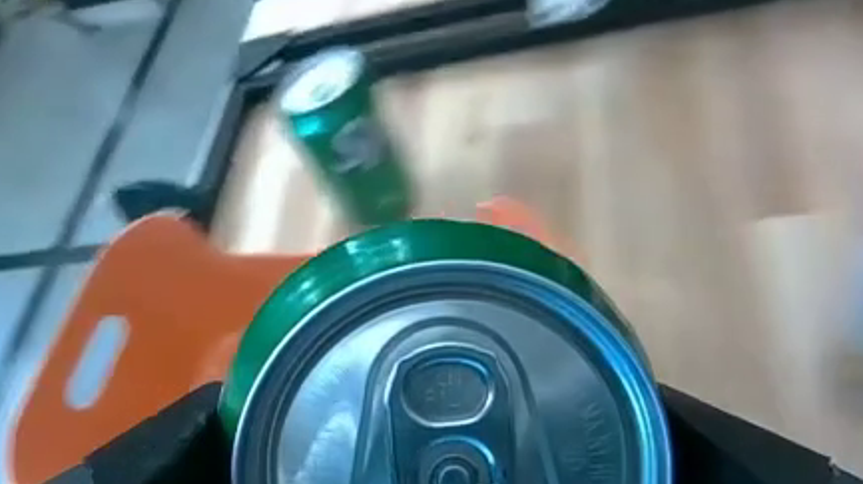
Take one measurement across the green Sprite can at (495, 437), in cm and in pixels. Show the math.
Physical span ≈ 5.4 cm
Endpoints: (234, 437), (666, 437)
Span in pixels = 666 - 234 = 432 px
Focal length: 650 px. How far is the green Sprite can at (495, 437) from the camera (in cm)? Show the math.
Depth = focal length × physical span / span in pixels = 650 × 5.4 / 432 = 8.1 cm
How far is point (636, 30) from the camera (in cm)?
52.8
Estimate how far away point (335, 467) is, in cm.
8.0
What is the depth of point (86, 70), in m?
2.81
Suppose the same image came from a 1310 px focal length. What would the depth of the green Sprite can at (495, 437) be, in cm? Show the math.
Depth = focal length × physical span / span in pixels = 1310 × 5.4 / 432 = 16.4 cm
